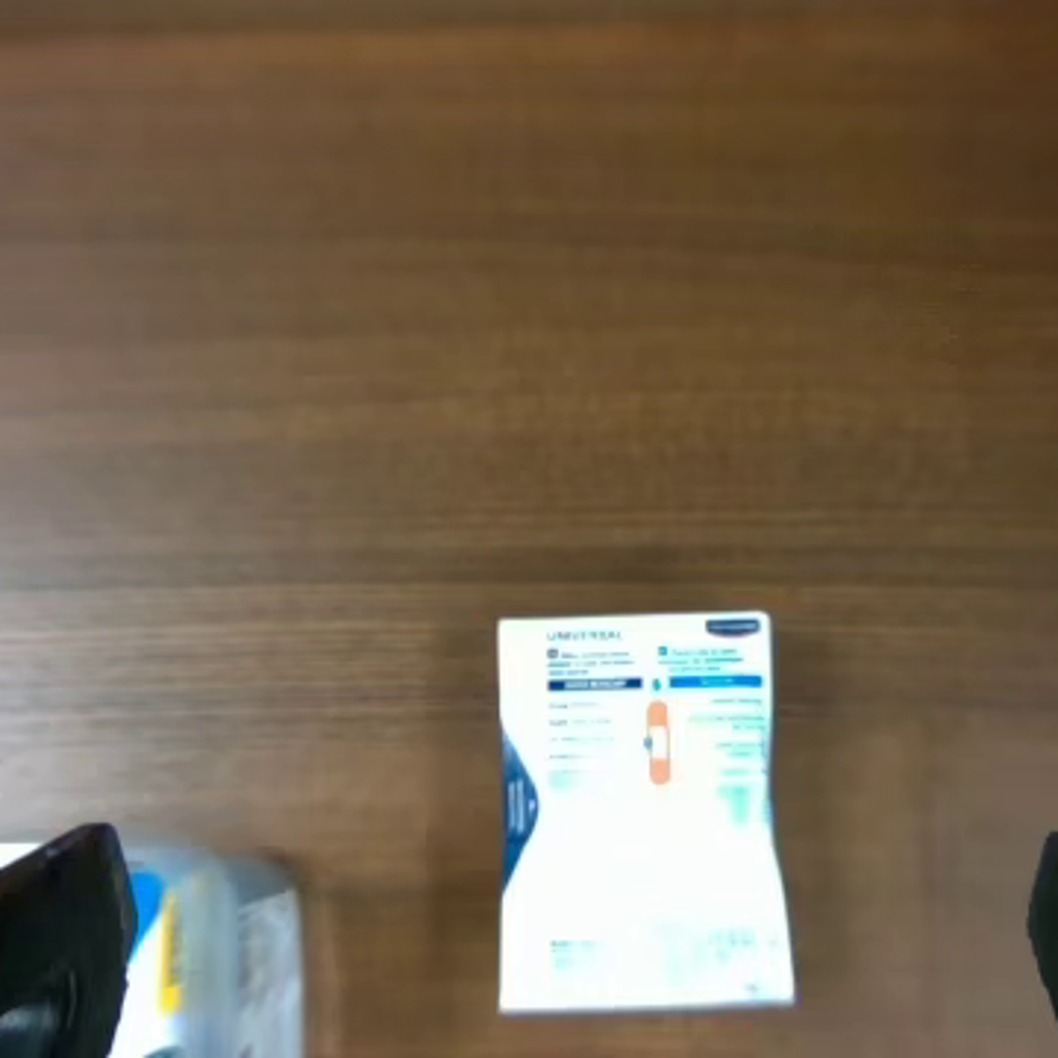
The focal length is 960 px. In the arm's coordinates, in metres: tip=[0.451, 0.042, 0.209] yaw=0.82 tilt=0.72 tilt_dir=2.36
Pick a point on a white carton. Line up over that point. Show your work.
White carton: at (645, 883)
Spot straight below the gripper: (588, 838)
Offset right in the picture ≈ 0.016 m
Offset up in the picture ≈ -0.013 m
Picture right, in the arm's axes = (cos(yaw), sin(yaw)) = (cos(0.82), sin(0.82)) = (0.682, 0.731)
Picture up, in the arm's axes = (-sin(yaw), cos(yaw)) = (-0.731, 0.682)
Move = offset right * picture right + offset up * picture up = 0.016 * (0.682, 0.731) + (-0.013) * (-0.731, 0.682) = (0.020, 0.003) m
New position = tip + move = (0.451, 0.042) + (0.020, 0.003) = (0.471, 0.045) m
Length of the move = sqrt(0.020^2 + 0.003^2) = 0.02022 m
Lined up before the move (within 0.02 m)? 0.02022 >= 0.02, so no
